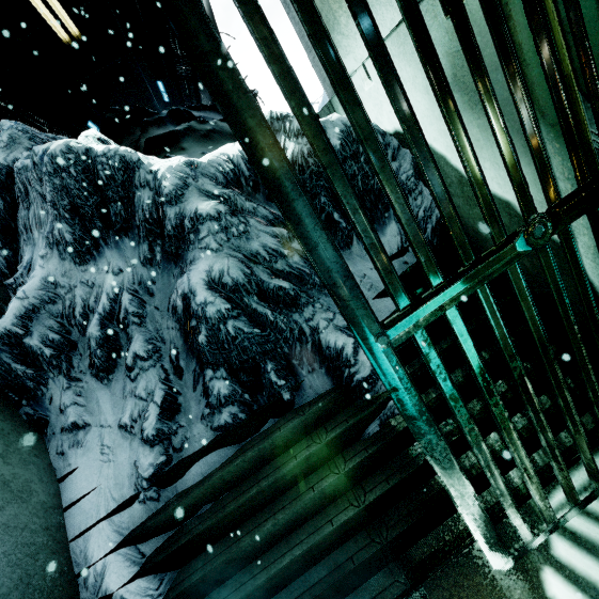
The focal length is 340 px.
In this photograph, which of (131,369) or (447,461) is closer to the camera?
(447,461)

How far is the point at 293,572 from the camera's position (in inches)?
81.0

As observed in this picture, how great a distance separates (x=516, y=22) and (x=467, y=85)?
402mm

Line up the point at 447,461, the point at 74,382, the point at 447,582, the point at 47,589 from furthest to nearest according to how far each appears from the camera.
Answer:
1. the point at 74,382
2. the point at 47,589
3. the point at 447,582
4. the point at 447,461

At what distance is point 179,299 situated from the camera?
2.39 m

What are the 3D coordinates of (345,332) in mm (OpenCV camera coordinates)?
(328, 236, 2454)

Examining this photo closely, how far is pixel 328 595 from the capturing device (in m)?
1.96

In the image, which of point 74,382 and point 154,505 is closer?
point 154,505

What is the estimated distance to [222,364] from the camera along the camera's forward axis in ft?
7.76

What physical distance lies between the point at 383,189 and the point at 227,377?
5.65 ft

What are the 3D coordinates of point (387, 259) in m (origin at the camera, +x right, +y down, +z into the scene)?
(0.31, -0.14, 1.22)

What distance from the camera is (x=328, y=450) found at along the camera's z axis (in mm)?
2292

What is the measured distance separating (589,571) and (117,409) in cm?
289

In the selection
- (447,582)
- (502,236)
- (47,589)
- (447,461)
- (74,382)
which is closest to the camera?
(502,236)

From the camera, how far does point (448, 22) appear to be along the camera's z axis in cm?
177

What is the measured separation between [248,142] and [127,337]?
2.06m

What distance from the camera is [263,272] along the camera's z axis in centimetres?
235

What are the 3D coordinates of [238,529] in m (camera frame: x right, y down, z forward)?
(-0.40, 1.49, 2.24)

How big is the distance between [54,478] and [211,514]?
4.11 feet

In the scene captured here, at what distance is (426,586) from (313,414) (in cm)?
109

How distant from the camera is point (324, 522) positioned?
2.12m

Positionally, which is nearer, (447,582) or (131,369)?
(447,582)

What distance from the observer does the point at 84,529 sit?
235cm
